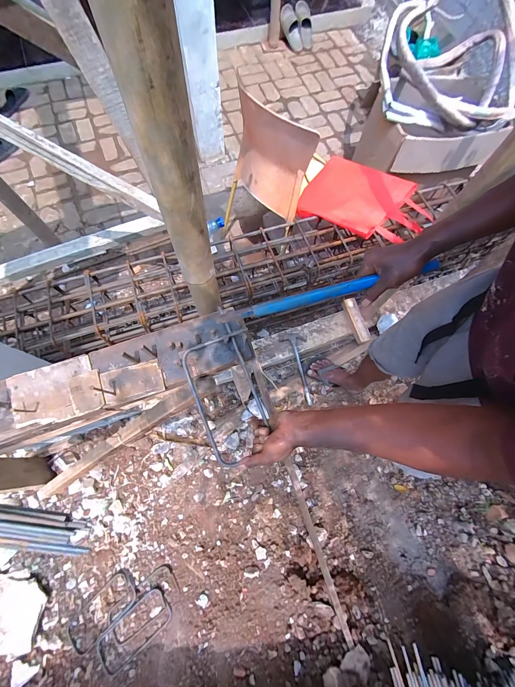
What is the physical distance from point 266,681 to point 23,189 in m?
2.39

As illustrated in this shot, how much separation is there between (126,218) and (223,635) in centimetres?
185.2

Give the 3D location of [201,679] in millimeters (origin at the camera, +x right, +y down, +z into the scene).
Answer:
(-166, 990, 853)

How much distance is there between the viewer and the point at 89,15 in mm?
579

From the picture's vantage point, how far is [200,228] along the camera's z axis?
1.513 feet

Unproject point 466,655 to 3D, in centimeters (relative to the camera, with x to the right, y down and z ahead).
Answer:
(54.8, 81.7, 75.8)

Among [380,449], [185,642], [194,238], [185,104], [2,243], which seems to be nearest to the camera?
[185,104]

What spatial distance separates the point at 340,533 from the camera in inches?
41.07

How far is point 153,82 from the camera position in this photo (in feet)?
0.86

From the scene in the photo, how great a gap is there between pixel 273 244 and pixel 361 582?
1.18m

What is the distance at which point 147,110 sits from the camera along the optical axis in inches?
11.16

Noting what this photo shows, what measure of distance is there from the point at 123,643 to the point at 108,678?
0.268 ft

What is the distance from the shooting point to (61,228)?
1.56m

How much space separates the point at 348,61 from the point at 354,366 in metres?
2.19

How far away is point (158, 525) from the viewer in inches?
43.33

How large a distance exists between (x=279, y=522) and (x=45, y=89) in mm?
2776

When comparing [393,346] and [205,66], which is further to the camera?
[205,66]

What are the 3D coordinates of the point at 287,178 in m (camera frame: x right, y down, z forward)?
(0.108, -0.593, 1.042)

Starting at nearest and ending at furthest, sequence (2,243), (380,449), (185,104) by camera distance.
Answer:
(185,104) → (380,449) → (2,243)

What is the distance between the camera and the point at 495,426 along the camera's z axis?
310 mm

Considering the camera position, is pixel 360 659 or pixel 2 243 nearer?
pixel 360 659

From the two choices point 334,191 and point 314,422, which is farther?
point 334,191

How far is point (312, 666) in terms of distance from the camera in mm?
850
